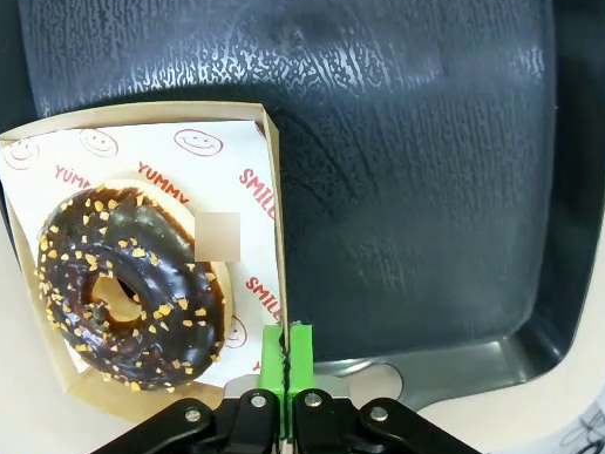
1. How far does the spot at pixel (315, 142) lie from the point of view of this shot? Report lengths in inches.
approximately 7.2in
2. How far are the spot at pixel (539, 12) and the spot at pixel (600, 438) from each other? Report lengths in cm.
approximately 243.4cm
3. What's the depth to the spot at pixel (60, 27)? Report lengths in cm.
approximately 15.6cm
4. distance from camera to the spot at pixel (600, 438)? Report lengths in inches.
approximately 65.4in
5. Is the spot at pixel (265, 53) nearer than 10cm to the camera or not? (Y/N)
N
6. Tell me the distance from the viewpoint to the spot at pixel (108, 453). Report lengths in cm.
approximately 7.7cm
